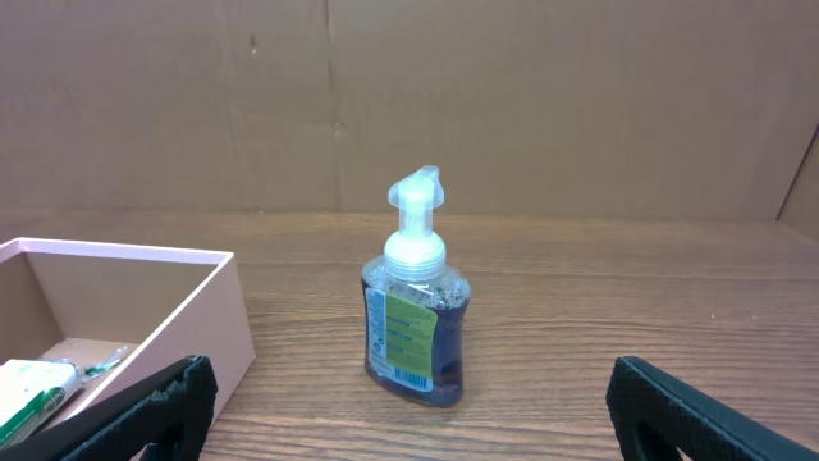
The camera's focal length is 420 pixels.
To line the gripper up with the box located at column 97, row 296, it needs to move 10.2 inches to the left.
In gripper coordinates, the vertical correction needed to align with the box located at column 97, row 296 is 4.9 inches down.
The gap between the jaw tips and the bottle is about 7.1 inches.
